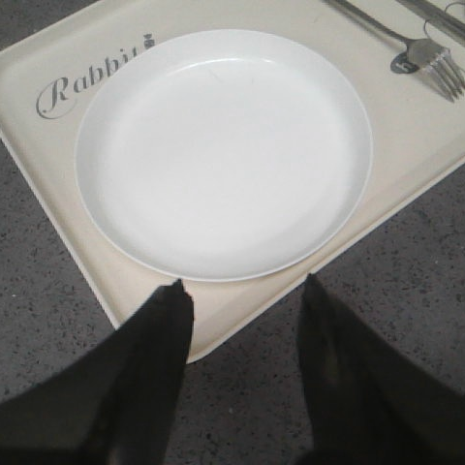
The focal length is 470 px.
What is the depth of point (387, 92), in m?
0.331
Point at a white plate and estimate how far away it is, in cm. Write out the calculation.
Location: (223, 149)
Edge pixels: (76, 155), (371, 155)
Apparent span = 371 - 76 = 295 px
Actual span ~ 18.4 cm
Distance from the camera = focal length * actual span / apparent span = 470 * 18.4 / 295 = 29.3 cm
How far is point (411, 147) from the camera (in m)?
0.311
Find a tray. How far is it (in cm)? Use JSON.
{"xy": [38, 86], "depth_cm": 34.9}
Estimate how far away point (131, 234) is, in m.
0.289
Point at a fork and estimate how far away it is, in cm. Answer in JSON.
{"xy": [423, 52], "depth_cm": 32.9}
